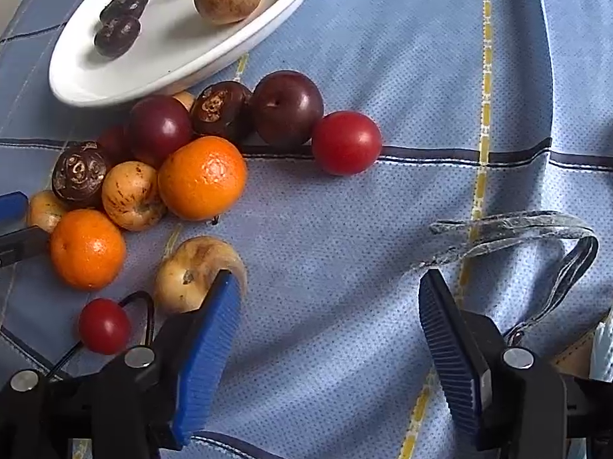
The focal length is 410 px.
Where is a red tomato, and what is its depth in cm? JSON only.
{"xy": [345, 143], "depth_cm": 18.7}
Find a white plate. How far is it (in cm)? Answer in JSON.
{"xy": [179, 50], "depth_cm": 26.9}
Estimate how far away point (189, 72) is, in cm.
20.8
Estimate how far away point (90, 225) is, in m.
0.197
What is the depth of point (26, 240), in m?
0.197
